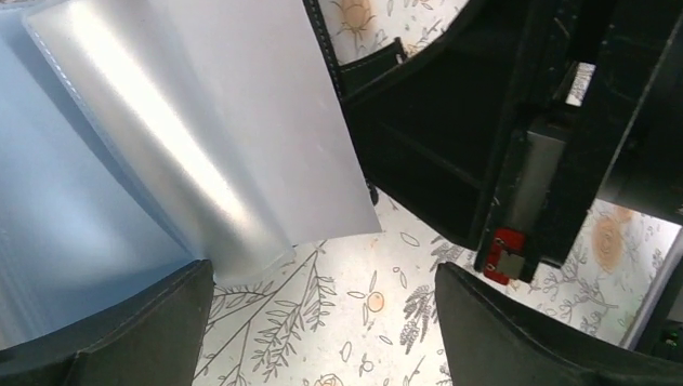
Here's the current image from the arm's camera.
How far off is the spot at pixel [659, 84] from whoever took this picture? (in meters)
0.100
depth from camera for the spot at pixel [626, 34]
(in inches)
3.4
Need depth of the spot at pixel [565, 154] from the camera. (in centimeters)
10.6
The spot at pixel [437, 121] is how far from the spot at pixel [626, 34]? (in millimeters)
64
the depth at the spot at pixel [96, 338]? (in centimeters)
8.2
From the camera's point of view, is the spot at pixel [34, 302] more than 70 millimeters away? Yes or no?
Yes
